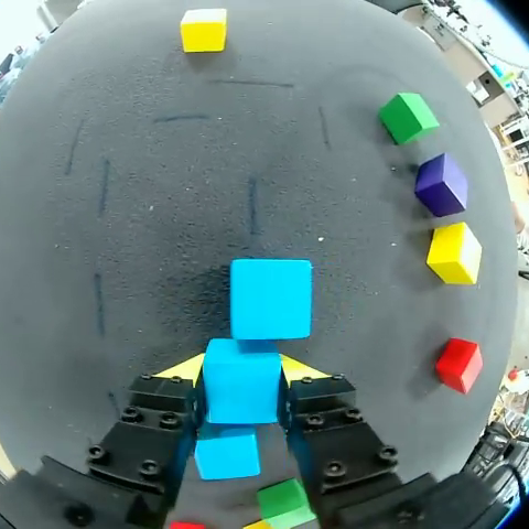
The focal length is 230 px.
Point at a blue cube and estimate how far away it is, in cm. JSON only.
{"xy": [270, 289], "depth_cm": 8.3}
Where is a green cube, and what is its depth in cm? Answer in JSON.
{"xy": [408, 116], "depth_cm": 9.7}
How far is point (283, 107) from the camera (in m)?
0.12
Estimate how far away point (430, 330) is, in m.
0.12
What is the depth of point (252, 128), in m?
0.12
